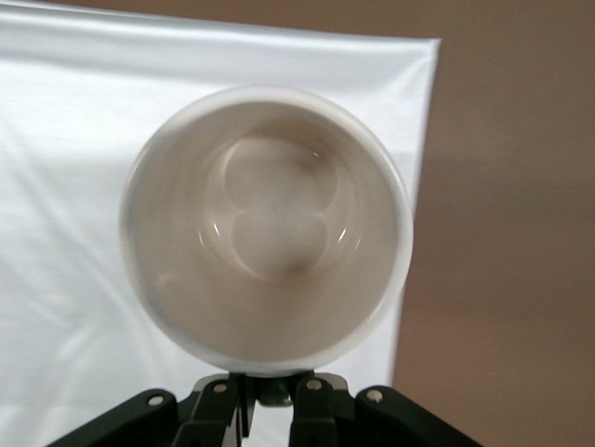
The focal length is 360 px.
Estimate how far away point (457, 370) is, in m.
0.313
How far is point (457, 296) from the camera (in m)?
0.302
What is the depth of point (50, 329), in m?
0.308
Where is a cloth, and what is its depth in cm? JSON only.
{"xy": [91, 79], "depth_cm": 27.3}
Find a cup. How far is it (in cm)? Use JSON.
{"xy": [267, 223], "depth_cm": 19.5}
